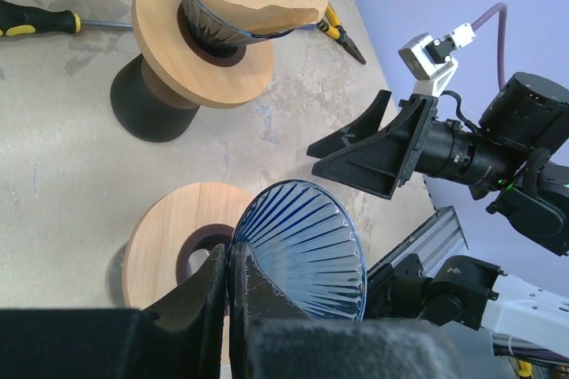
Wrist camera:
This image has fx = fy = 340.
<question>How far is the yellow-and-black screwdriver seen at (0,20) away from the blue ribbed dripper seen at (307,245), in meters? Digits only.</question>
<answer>0.318</answer>
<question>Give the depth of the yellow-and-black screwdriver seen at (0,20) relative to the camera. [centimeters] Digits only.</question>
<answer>28.6</answer>
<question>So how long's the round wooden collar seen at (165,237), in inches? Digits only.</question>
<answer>3.8</answer>
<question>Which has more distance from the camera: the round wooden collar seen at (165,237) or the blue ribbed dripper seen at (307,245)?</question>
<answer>round wooden collar</answer>
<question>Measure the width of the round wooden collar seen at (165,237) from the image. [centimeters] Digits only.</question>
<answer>3.8</answer>
